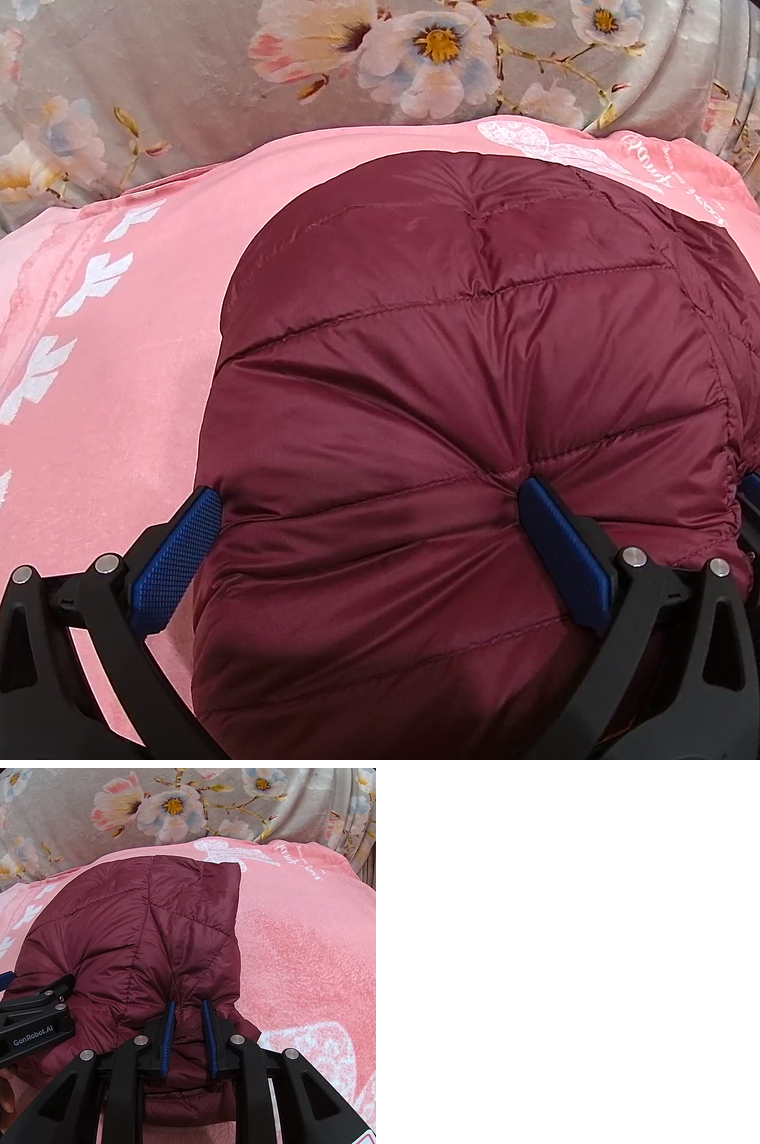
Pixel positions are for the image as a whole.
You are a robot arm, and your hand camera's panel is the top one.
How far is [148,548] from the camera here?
2.68 inches

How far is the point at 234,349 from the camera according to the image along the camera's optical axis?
117 millimetres

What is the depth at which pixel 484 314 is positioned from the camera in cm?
10.6

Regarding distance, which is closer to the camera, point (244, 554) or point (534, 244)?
point (244, 554)

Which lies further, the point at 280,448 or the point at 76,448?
the point at 76,448

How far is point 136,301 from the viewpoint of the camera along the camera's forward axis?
0.928ft

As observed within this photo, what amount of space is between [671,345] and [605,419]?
3.8 cm

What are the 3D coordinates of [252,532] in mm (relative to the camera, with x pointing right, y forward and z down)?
(-37, 93, 44)

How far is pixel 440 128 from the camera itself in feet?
1.450

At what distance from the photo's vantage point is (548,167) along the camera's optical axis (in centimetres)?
14.6

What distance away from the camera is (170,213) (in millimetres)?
382

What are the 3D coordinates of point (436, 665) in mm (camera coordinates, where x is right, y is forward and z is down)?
(14, 66, 69)

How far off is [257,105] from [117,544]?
1.774ft

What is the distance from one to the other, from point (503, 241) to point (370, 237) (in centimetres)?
4.8

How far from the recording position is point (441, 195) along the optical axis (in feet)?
0.442

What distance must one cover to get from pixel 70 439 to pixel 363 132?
1.674ft

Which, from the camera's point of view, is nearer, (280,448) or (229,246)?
(280,448)
